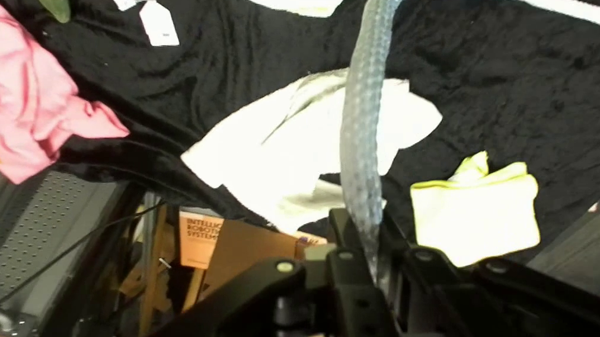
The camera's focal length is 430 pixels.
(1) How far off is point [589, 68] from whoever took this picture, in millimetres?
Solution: 475 mm.
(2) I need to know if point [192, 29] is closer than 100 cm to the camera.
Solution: Yep.
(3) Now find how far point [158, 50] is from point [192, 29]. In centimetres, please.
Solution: 5.4 cm.
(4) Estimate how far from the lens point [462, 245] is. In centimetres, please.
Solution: 65.0 cm.
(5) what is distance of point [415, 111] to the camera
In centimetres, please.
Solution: 51.2 cm.
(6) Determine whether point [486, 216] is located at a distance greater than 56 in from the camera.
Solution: Nope.
